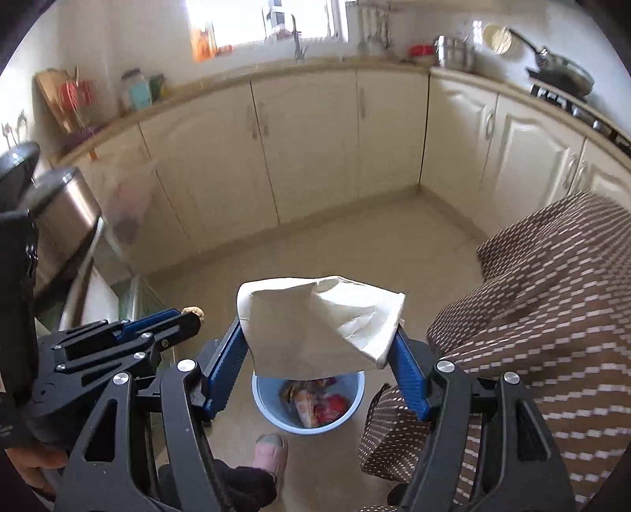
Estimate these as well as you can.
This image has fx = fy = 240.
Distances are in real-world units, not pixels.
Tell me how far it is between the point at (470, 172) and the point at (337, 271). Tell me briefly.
About 79.5 centimetres.
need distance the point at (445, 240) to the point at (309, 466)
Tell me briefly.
About 111.1 centimetres, straight-line.
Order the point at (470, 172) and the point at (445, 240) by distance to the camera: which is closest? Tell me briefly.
Should be the point at (470, 172).
